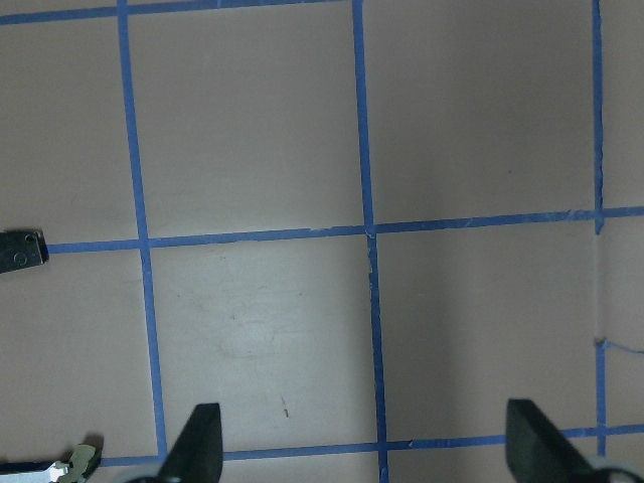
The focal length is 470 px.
Would you say the point at (x=281, y=106) sits under 40 inches away from the camera? (Y/N)
Y.
Would you say the point at (x=197, y=218) sits under 40 inches away from the camera? (Y/N)
Y.
Would you say the point at (x=186, y=336) sits under 8 inches away from the camera? (Y/N)
N.
Would you say the point at (x=302, y=202) sits under 40 inches away from the camera? (Y/N)
Y.
Would you say the point at (x=82, y=228) sits under 10 inches away from the camera? (Y/N)
N.
Would you say the point at (x=290, y=308) sits under 14 inches away from the camera? (Y/N)
N.
Say the depth of the point at (x=107, y=33). I need it in inches.
18.8 inches.
need distance the point at (x=186, y=336) to the point at (x=107, y=33)
I need it in inches.
12.8 inches.
